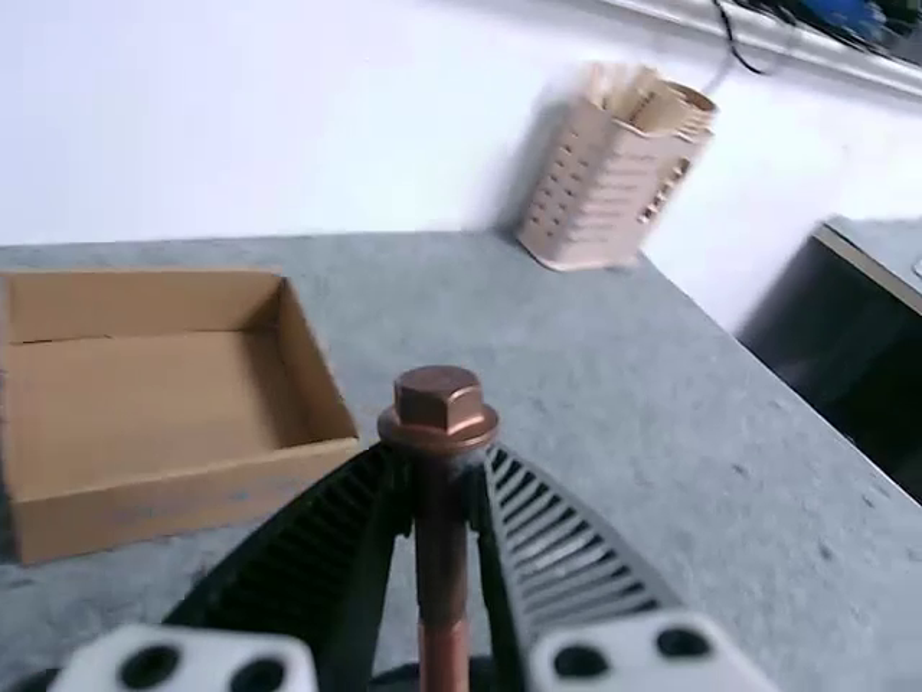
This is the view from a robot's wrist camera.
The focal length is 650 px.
Prompt: How far into the scene is the copper bolt, counting from the camera?
(a) 7.5 centimeters
(b) 11.7 centimeters
Response: (b) 11.7 centimeters

Prompt: What depth does the camera see the beige slotted holder at?
(a) 64.1 centimeters
(b) 179.8 centimeters
(c) 90.4 centimeters
(d) 127.5 centimeters
Response: (a) 64.1 centimeters

Prompt: How long is the beige slotted holder?
(a) 21.8 centimeters
(b) 220.9 centimeters
(c) 102.2 centimeters
(d) 47.2 centimeters
Response: (a) 21.8 centimeters

